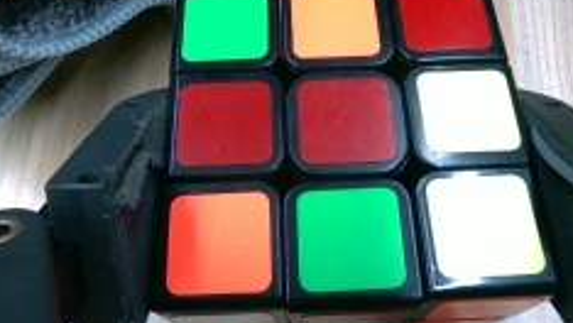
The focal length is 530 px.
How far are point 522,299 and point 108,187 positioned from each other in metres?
0.054

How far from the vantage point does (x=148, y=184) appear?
73 millimetres

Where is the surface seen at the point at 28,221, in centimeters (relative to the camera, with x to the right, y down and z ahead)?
(-3.2, 0.7, 6.8)

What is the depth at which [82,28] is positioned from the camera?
121 mm

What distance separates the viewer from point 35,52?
111 mm

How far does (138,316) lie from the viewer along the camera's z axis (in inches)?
2.84

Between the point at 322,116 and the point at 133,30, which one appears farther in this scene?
the point at 133,30

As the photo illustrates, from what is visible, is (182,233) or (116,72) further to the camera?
(116,72)

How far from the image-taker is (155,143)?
0.078 m

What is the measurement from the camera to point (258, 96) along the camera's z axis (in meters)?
0.079

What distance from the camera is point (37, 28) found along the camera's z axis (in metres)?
0.117

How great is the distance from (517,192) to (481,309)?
0.056 ft

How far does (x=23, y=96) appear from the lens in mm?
122

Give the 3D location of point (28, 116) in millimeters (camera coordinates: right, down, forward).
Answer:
(-74, -13, 154)

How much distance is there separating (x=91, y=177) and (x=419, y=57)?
0.050m

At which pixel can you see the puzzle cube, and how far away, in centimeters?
[348,140], 7.5 centimeters

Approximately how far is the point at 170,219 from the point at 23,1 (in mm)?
78
